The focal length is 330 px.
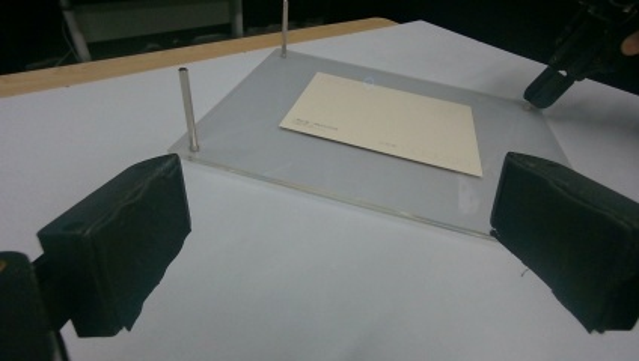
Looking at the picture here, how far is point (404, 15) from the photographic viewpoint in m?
1.182

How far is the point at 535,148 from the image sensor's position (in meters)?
0.329

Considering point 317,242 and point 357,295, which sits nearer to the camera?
point 357,295

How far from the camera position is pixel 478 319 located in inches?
7.09

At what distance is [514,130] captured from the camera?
0.354 m

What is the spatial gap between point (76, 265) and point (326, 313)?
137 mm

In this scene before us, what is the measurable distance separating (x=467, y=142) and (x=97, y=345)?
0.324 metres

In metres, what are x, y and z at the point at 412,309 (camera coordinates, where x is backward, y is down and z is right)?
(-0.181, 0.071, 0.051)

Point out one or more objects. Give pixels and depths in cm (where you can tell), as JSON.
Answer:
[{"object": "clear acrylic plate", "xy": [243, 143]}, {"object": "cream card", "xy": [388, 122], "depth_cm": 33.4}]

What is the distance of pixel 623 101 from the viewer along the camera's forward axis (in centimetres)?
45.3

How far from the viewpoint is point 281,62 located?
1.385ft

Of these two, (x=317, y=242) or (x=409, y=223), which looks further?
(x=409, y=223)

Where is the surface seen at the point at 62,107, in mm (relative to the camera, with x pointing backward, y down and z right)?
(-292, -66, -232)

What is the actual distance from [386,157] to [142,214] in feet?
0.791

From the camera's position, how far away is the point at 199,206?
0.222 metres

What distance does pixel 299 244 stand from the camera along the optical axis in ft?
0.678

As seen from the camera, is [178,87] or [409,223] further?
[178,87]

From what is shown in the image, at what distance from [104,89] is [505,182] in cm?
36.8
